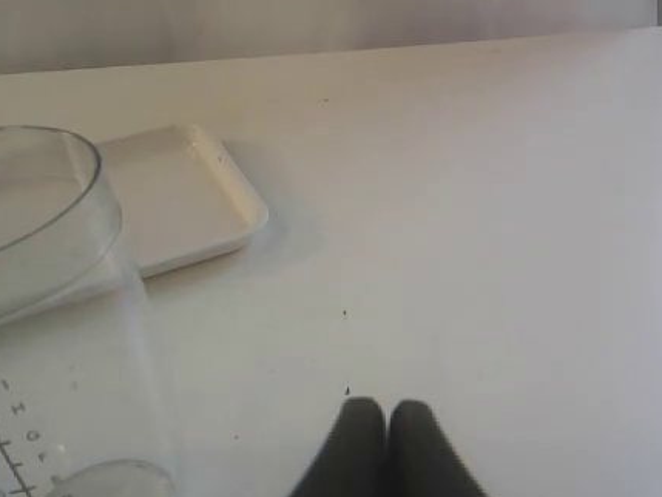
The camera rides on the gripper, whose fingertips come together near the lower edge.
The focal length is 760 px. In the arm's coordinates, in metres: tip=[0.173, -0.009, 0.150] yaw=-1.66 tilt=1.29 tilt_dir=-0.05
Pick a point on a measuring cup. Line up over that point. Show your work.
Measuring cup: pixel (16, 355)
Going straight down, the gripper lands: below the image
Error right in the image ≈ -0.101 m
Error up in the image ≈ 0.074 m
Image right, in the arm's axes = (cos(yaw), sin(yaw)) = (cos(-1.66), sin(-1.66)) = (-0.089, -0.996)
Image up, in the arm's axes = (-sin(yaw), cos(yaw)) = (0.996, -0.089)
Move = error right * image right + error up * image up = -0.101 * (-0.089, -0.996) + 0.074 * (0.996, -0.089) = (0.083, 0.094) m
Goal = tip + move = (0.173, -0.009) + (0.083, 0.094) = (0.256, 0.085) m
Distance to move = sqrt(0.083^2 + 0.094^2) = 0.125 m
Lined up before the move (within 0.02 m)? 0.125 >= 0.02, so no
